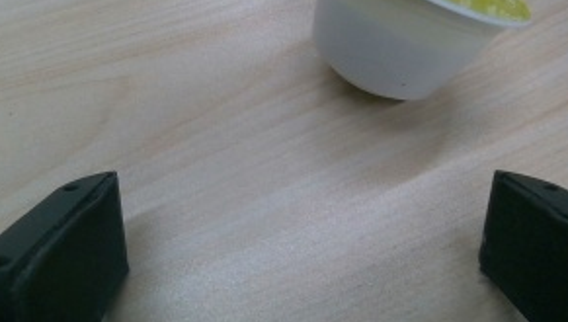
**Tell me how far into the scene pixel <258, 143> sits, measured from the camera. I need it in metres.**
0.129 m.

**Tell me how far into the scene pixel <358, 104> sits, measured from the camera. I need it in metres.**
0.137 m.

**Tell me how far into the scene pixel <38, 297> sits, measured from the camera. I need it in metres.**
0.060 m.

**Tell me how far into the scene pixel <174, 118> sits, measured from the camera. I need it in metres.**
0.131 m.

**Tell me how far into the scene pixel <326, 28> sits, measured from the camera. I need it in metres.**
0.118 m.

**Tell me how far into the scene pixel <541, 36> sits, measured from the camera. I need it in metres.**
0.154 m.

